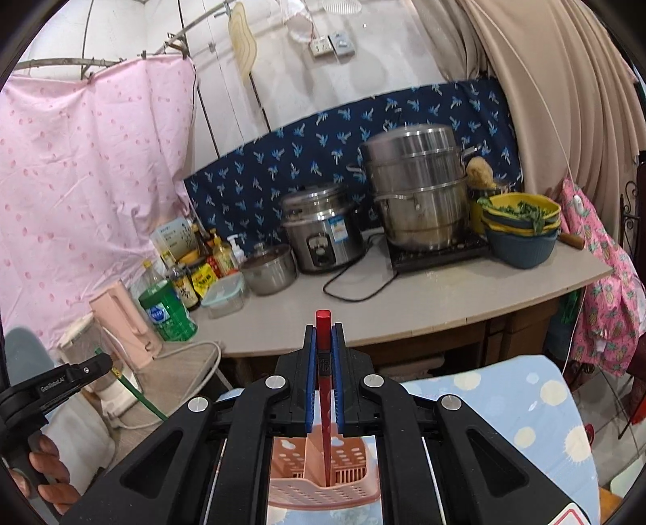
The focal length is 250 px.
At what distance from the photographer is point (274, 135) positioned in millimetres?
868

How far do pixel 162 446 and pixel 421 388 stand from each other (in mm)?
408

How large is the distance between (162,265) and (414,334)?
3.219 feet

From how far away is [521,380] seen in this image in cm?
28.4

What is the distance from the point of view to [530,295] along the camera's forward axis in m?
0.403

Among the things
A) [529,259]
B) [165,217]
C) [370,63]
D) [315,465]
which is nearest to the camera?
[315,465]

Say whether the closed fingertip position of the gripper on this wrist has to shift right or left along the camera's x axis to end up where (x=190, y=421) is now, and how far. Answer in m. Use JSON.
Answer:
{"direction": "left", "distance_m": 0.040}

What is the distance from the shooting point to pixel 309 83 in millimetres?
846

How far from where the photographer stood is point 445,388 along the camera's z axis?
1.131 feet

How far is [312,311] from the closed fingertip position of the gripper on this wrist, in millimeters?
507

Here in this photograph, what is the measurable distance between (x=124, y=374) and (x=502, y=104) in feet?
4.914

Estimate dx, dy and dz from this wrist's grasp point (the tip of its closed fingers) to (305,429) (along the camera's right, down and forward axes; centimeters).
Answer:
(-0.7, 1.1, -6.5)

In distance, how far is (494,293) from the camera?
45.8 centimetres

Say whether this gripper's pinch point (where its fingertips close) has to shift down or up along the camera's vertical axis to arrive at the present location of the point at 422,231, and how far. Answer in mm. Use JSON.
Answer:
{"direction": "up", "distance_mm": 138}

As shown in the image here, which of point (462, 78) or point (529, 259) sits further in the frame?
point (462, 78)

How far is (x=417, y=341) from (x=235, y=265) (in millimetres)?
740

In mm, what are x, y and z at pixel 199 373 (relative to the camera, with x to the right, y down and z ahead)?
(-278, 227, 475)

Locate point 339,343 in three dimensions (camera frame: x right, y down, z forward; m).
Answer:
(0.006, 0.030, 0.103)

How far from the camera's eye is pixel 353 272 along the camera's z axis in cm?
76.6

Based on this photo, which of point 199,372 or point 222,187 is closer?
point 199,372

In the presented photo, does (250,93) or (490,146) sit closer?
(490,146)

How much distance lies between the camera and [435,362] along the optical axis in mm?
925

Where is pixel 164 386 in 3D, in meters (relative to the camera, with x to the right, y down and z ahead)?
(-0.376, 0.269, 0.452)

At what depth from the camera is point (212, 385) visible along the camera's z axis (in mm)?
565

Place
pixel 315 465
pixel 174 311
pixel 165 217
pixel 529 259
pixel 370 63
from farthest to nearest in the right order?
pixel 165 217 > pixel 370 63 > pixel 174 311 > pixel 529 259 > pixel 315 465

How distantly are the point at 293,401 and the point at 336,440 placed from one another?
0.708ft

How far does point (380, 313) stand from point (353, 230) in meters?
0.324
